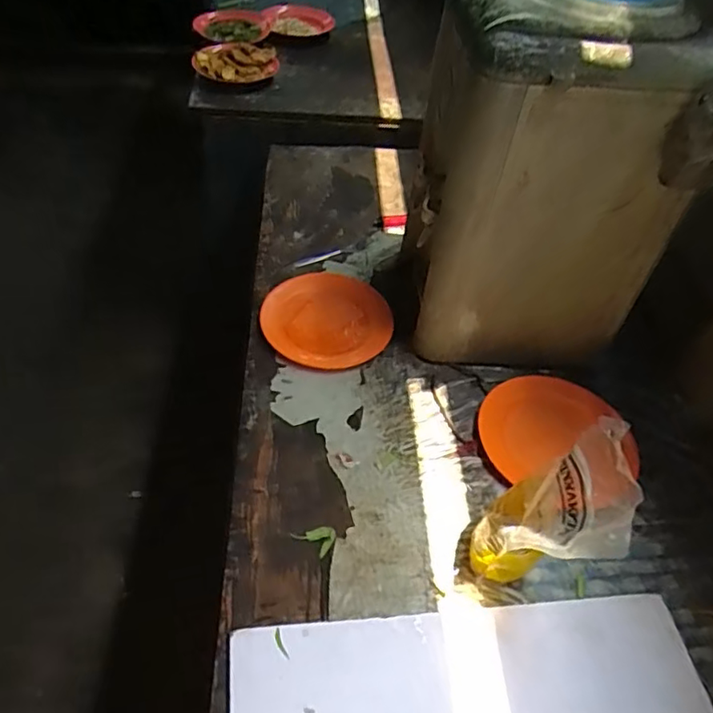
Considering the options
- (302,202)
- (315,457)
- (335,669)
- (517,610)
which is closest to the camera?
(335,669)

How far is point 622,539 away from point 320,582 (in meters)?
0.347

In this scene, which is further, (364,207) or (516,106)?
(364,207)

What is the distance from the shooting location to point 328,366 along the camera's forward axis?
0.947 m

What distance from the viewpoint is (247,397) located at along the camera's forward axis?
888 millimetres

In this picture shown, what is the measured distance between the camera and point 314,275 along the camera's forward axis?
3.590 ft

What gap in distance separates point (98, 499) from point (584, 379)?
1237 millimetres

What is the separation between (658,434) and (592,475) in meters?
0.374

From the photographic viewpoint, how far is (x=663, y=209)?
2.627 ft

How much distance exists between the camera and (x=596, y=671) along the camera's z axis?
677mm

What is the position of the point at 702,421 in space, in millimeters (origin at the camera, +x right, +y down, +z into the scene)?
(531, 101, 944)

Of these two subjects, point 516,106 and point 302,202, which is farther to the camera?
point 302,202

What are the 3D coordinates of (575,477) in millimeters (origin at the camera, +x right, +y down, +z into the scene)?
(232, 129, 645)

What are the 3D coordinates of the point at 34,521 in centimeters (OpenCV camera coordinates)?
(-83.0, 42.5, 145.2)

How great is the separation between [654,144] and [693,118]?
0.183 feet

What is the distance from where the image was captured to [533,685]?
0.669 m

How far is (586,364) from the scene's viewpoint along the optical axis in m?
1.009

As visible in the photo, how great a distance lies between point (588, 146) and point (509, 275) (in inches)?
8.05

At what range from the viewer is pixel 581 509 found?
2.056 feet

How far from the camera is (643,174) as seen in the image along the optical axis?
2.484 feet

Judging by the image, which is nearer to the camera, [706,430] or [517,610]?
[517,610]

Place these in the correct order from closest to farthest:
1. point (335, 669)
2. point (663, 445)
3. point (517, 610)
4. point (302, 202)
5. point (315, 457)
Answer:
point (335, 669) < point (517, 610) < point (315, 457) < point (663, 445) < point (302, 202)

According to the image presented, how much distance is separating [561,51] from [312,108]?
2.921ft
